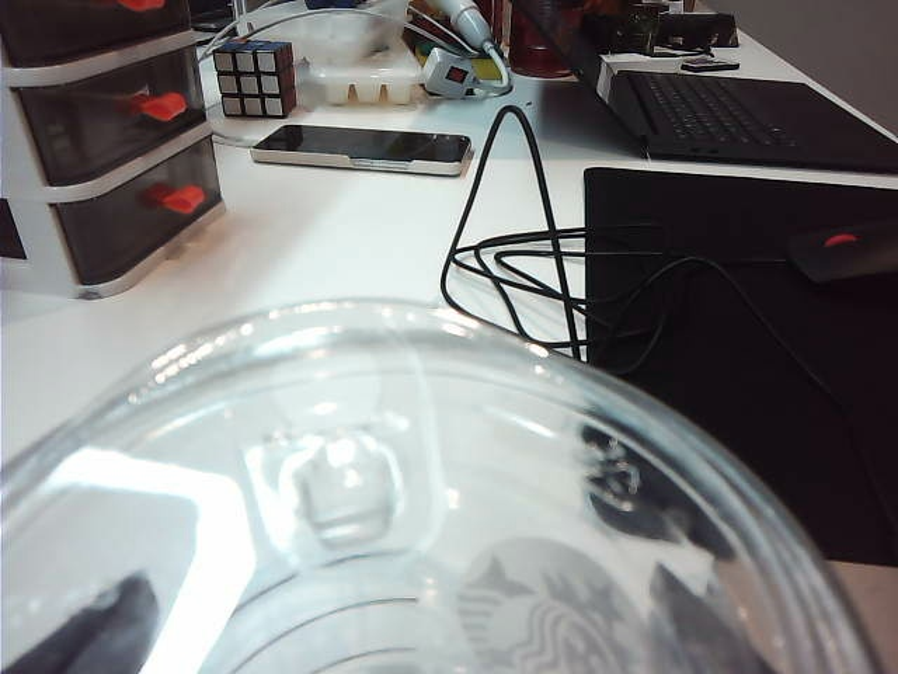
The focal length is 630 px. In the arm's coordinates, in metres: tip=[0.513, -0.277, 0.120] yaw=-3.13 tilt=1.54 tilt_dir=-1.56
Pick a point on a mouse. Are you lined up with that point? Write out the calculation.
Mouse: pixel (862, 249)
Spot straight below the gripper: below the image
Gap right in the image ≈ 0.210 m
Gap up in the image ≈ 0.243 m
Image right, in the arm's axes = (cos(yaw), sin(yaw)) = (cos(-3.13), sin(-3.13)) = (-1.000, -0.012)
Image up, in the arm's axes = (-sin(yaw), cos(yaw)) = (0.012, -1.000)
Move = gap right · image right + gap up · image up = 0.210 · (-1.000, -0.012) + 0.243 · (0.012, -1.000) = (-0.207, -0.246) m
Goal = tip + move = (0.513, -0.277) + (-0.207, -0.246) = (0.306, -0.523) m
Distance to move = √((-0.207)² + (-0.246)²) = 0.322 m
Lined up (within 0.02 m)? 0.322 ≥ 0.02, so no
